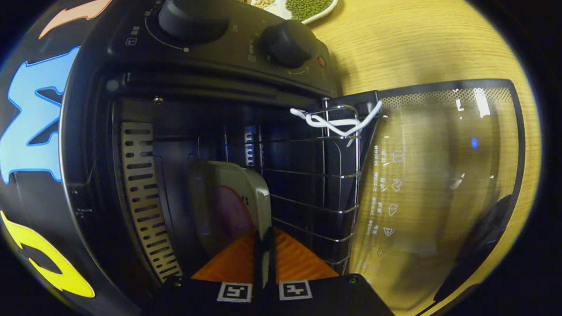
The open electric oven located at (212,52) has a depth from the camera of 7 cm.
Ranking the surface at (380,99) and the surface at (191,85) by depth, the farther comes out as the surface at (380,99).
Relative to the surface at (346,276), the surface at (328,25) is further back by 9 cm.
